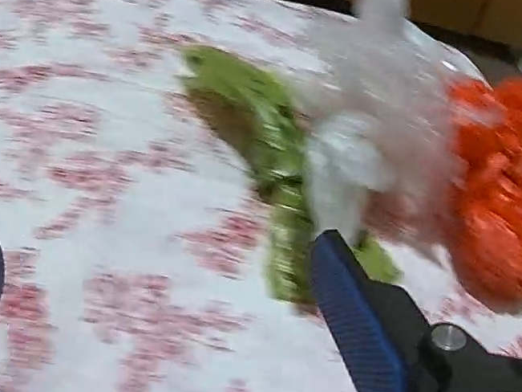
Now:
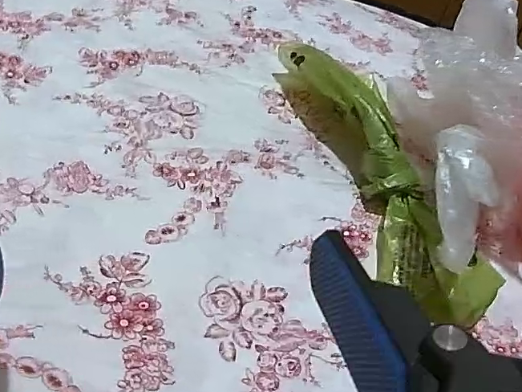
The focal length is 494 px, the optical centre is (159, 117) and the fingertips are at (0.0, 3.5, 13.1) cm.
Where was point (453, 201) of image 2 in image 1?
[328, 185]
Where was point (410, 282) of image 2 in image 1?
[298, 268]
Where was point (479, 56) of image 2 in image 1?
[369, 42]
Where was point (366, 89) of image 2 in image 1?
[271, 84]
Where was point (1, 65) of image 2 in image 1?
out of view
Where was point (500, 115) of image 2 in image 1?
[391, 98]
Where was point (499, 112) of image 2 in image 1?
[390, 95]
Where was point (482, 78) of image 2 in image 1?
[373, 63]
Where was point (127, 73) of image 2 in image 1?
[34, 86]
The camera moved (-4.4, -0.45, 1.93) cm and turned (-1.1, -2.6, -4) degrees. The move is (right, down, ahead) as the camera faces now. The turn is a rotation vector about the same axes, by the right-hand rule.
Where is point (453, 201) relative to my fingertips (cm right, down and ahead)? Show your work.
Match in image 1: (328, 185)
Lens distortion: too large to triangulate
Depth: about 17.7 cm
Right of the camera: about 12.3 cm
Down from the camera: about 3.5 cm
From the fingertips = (right, down, depth) - fingertips = (12.3, 3.5, 17.7) - (0.0, 3.5, 13.1) = (12.3, 0.0, 4.6) cm
Would closing now pinch that exact spot? no
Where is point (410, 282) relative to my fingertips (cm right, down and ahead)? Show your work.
Match in image 1: (298, 268)
Lens distortion: too large to triangulate
Depth: about 19.3 cm
Right of the camera: about 11.3 cm
Down from the camera: about 7.4 cm
From the fingertips = (right, down, depth) - fingertips = (11.3, 7.4, 19.3) - (0.0, 3.5, 13.1) = (11.3, 3.9, 6.2) cm
Would closing now pinch that exact spot? no
